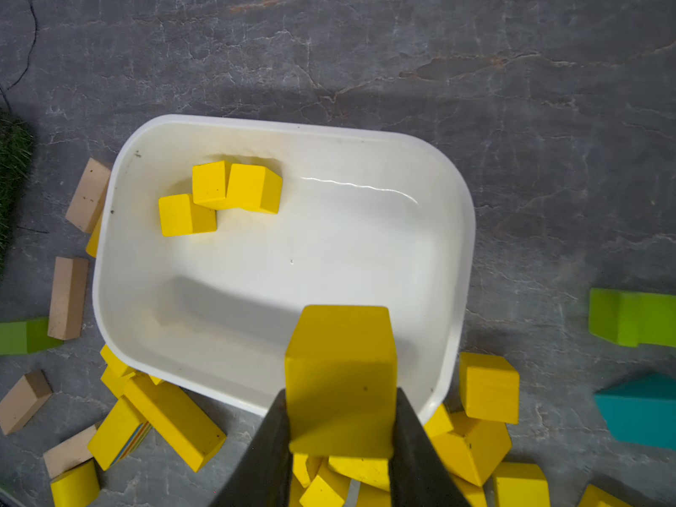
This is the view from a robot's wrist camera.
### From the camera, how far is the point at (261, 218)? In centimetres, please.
24.3 cm

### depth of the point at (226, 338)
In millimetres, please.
247 mm

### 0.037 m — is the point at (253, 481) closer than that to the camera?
no

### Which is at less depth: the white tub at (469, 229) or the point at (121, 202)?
the white tub at (469, 229)

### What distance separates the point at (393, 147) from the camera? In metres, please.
0.162 m

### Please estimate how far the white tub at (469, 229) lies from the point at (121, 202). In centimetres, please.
23.7 cm

